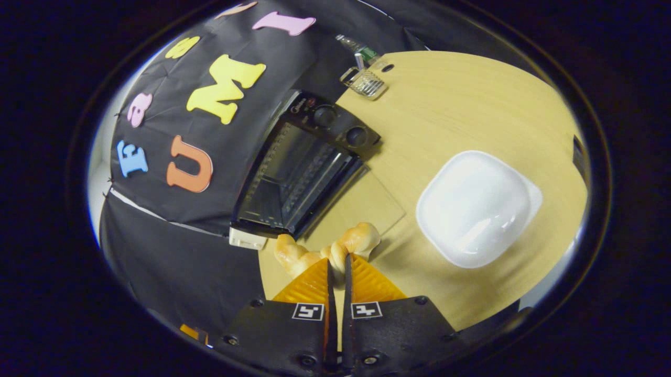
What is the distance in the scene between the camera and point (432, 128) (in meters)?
0.244

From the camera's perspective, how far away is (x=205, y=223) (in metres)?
0.788

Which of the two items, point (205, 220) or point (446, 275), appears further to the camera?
point (205, 220)

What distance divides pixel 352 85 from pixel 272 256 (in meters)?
0.702

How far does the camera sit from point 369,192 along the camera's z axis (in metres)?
0.321

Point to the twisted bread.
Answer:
(325, 250)

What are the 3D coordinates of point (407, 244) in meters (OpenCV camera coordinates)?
(0.106, 0.088, 0.225)

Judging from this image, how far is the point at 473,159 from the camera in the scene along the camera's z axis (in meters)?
0.171

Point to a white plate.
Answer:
(474,207)

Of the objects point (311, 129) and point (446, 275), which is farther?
point (311, 129)

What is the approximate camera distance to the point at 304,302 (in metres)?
0.072

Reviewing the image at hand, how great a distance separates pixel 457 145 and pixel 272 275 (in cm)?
67.8

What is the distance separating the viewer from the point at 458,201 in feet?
0.595

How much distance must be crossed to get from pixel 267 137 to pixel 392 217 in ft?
0.827

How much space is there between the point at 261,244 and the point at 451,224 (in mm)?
687

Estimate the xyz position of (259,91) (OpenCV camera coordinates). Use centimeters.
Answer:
(-34.1, -51.0, 55.4)

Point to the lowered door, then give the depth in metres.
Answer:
(361, 207), 0.326 metres

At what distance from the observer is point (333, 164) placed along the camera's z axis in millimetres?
350

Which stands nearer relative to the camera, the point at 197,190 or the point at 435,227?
the point at 435,227

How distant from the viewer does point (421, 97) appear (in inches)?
10.84
